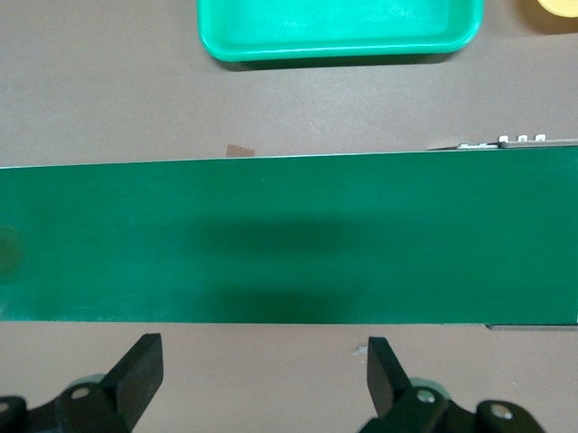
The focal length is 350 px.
**Question:** Checking alignment with the green tray near (239, 31): does the arm go left or right?
**Answer:** left

**Question:** How far ahead of the fingertips, along the approach axis, is the green tray near (239, 31)?
**Answer:** 0.205m

